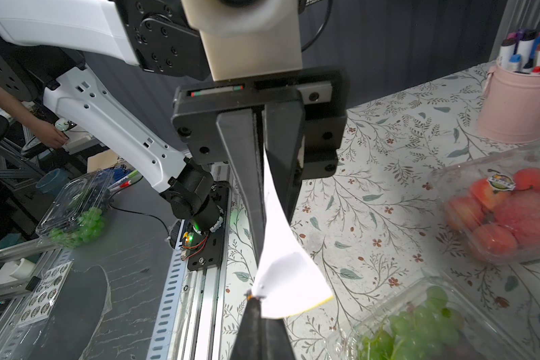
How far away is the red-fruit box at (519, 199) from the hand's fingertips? Something like 35.3 cm.
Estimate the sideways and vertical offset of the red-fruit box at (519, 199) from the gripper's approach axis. Go 30.2 cm right and 5.0 cm down.
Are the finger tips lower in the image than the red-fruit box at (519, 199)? Yes.
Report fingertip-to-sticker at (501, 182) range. Approximately 34.9 cm.
